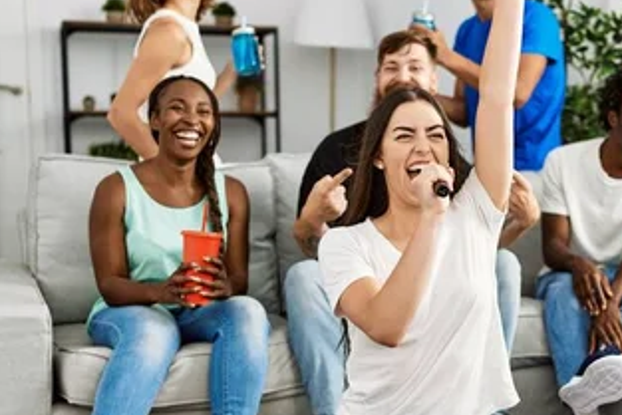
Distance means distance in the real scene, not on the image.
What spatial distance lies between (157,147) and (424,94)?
970 millimetres

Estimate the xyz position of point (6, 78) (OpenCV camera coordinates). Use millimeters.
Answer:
(-1482, -628, 5665)

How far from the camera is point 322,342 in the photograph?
8.52 ft

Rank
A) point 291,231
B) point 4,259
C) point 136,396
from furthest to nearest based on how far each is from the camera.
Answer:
point 4,259
point 291,231
point 136,396

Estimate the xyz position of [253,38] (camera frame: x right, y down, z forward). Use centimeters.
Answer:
(-16, -47, 319)

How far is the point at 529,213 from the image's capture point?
240 centimetres

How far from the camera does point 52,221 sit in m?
2.96

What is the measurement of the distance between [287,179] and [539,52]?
2.79ft

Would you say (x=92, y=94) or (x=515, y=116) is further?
(x=92, y=94)

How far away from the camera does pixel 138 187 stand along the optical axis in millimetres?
2699

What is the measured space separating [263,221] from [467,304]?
1.24 metres

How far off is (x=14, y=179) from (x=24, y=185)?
55 millimetres

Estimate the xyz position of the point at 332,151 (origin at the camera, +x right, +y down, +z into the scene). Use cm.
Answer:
(6, -14, 287)

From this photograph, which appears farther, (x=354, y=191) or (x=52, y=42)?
(x=52, y=42)

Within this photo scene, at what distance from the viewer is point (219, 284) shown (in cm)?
255

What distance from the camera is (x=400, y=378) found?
1.96 m

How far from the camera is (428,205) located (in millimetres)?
1781

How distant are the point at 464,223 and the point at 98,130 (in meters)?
4.08

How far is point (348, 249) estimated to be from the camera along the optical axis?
1.99m

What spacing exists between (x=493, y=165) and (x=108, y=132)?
4.13 meters

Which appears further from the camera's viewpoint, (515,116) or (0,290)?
(515,116)

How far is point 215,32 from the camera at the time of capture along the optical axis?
18.6 ft

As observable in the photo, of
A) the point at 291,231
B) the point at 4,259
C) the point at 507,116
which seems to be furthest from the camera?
the point at 4,259
